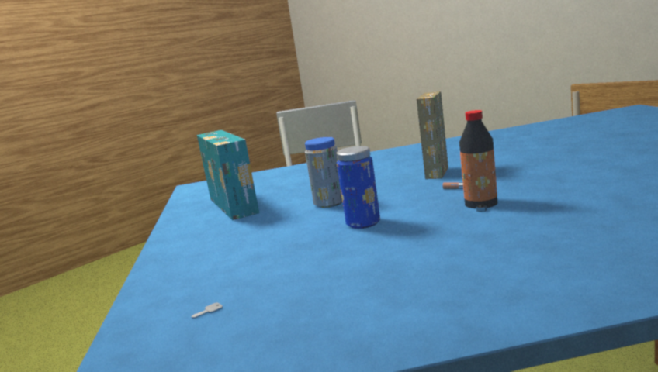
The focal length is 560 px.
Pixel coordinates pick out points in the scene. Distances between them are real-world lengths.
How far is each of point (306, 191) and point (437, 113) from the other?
0.352 meters

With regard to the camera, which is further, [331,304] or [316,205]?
[316,205]

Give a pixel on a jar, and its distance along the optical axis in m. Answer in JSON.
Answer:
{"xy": [323, 172], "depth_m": 1.152}

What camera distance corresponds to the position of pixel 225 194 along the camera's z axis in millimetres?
1189

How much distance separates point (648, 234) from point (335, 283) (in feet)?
1.507

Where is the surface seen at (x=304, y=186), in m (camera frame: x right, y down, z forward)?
(-0.060, 0.001, 1.378)

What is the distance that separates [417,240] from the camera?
3.042 feet

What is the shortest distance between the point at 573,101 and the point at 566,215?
62.28 inches

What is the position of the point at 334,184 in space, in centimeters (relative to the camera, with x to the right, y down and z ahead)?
(1.2, -0.4, 116.5)

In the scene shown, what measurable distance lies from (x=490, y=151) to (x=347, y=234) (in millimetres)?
295

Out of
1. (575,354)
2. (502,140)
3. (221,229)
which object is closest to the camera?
(575,354)

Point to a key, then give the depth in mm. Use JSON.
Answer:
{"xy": [209, 309], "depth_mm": 787}

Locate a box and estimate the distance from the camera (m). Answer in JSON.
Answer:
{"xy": [228, 173], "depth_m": 1.171}

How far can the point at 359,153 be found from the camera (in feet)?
3.232

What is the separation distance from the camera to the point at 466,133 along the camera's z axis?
1.011m

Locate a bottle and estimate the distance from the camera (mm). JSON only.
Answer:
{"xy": [478, 163], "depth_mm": 1007}

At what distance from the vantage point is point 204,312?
78.1cm

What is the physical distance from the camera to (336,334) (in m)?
0.677

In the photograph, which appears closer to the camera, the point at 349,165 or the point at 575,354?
the point at 575,354

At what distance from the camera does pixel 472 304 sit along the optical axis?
697mm

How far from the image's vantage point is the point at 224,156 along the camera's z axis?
1.161 m
